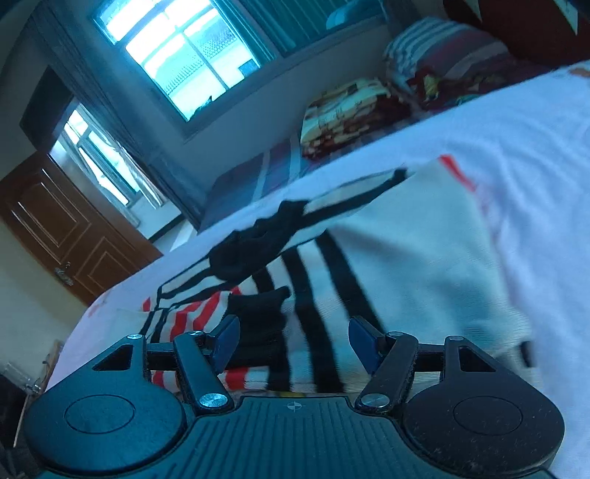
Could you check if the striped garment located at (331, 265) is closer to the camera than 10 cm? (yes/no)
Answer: No
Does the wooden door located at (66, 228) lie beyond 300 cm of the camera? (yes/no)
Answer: No
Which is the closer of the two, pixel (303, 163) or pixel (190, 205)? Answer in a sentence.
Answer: Of pixel (303, 163) and pixel (190, 205), the lower depth value goes to pixel (303, 163).
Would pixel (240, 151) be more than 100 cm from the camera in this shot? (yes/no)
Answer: Yes
